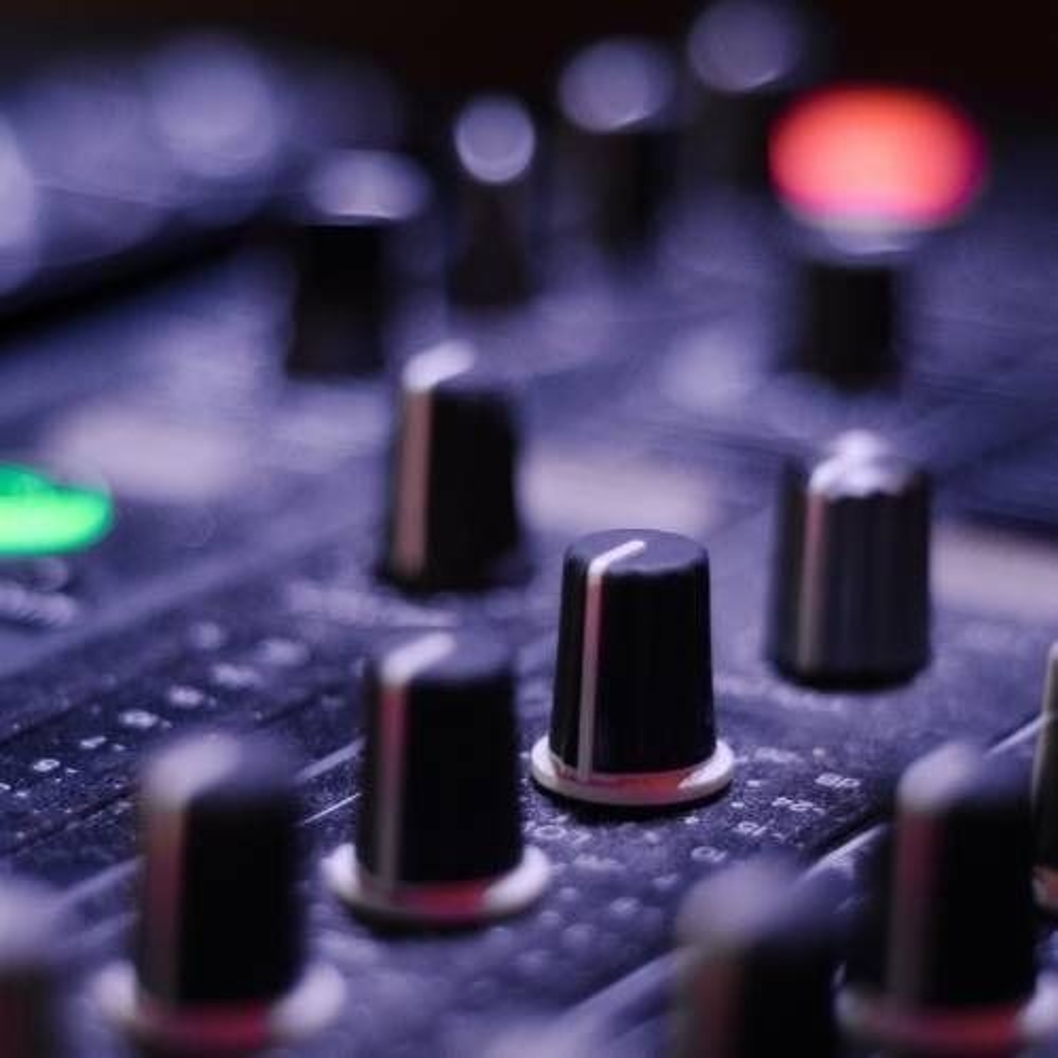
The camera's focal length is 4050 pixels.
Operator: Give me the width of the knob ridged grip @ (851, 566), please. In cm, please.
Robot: 0.9
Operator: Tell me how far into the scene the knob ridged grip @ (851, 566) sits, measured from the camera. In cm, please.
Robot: 24.1
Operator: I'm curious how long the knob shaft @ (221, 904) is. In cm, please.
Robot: 1.5
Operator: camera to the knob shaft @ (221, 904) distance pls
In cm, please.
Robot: 19.6
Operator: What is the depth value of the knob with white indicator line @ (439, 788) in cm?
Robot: 20.6
